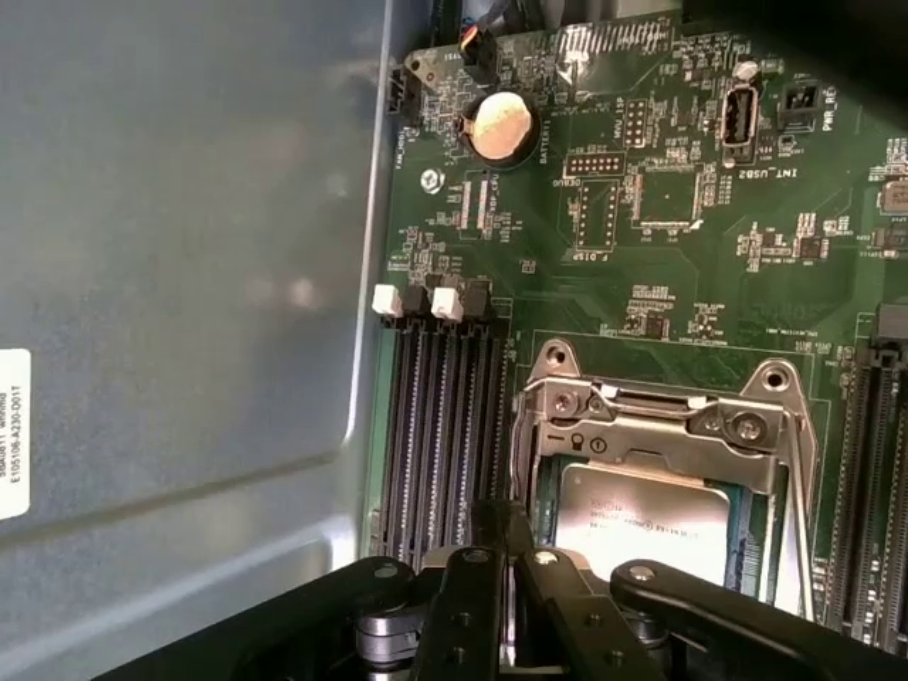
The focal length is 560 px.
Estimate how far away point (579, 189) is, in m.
0.158
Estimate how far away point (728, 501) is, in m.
0.135
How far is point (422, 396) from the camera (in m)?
0.177
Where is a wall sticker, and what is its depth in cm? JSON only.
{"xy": [12, 433], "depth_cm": 9.7}
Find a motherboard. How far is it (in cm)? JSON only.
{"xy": [667, 284], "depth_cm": 14.8}
